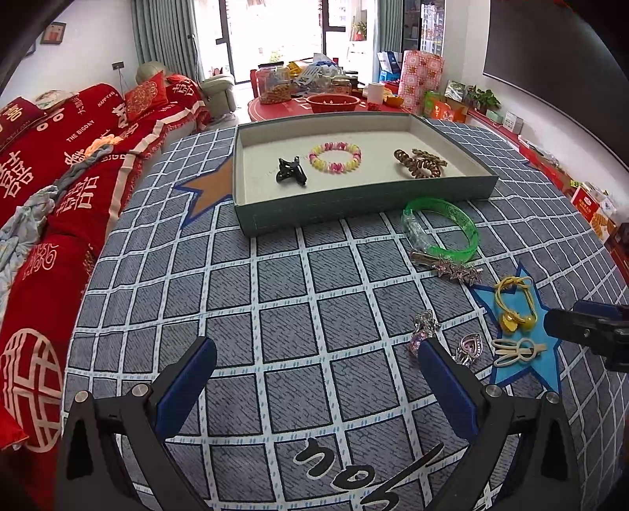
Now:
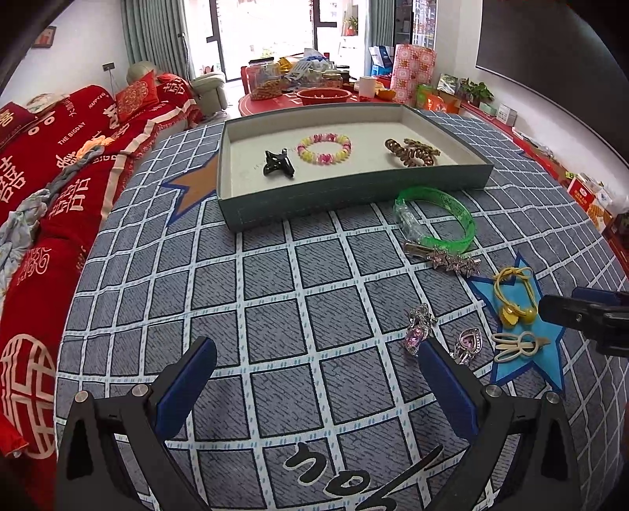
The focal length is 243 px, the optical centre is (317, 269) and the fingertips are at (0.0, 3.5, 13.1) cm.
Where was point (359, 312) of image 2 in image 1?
[367, 316]
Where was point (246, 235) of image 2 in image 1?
[260, 240]
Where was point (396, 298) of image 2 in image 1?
[403, 303]
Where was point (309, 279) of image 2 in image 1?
[321, 284]
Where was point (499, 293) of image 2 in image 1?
[500, 301]
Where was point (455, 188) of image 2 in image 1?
[461, 198]
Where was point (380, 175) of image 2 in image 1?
[390, 185]
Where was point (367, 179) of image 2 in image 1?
[377, 189]
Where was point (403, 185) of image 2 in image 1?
[411, 196]
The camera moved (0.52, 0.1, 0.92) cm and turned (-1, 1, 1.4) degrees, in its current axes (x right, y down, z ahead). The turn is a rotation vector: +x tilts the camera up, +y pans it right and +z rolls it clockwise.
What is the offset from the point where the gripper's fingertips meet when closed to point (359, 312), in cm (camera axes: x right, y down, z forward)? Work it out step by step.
Match in image 1: (367, 316)
Lens distortion: small
Without the rotation = (367, 316) rotated by (1, -1, -1.4) degrees = (364, 310)
Parallax in x = 364 - 359 = 5 px, too small to triangulate
Depth by eye ≈ 14.6 cm
Right of the camera = (x - centre x) × depth / focal length = (359 - 317) × 14.6 / 243 = 2.5 cm
Down from the camera = (y - centre y) × depth / focal length = (312 - 269) × 14.6 / 243 = 2.6 cm
Offset = (right, down, depth) - fingertips = (2.5, 2.6, 14.6) - (0.0, 3.5, 13.1) = (2.5, -0.9, 1.5) cm
Is that point where the fingertips would close? no
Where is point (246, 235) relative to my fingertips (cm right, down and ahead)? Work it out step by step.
Match in image 1: (260, 240)
Lens distortion: small
Without the rotation = (260, 240) rotated by (1, -1, -1.4) degrees = (255, 237)
Parallax in x = 255 - 246 = 9 px, too small to triangulate
Depth by eye ≈ 18.9 cm
Right of the camera ≈ -5.7 cm
Down from the camera ≈ -2.7 cm
Offset = (right, down, depth) - fingertips = (-5.7, -2.7, 18.9) - (0.0, 3.5, 13.1) = (-5.7, -6.2, 5.8) cm
Is that point where the fingertips would close? no
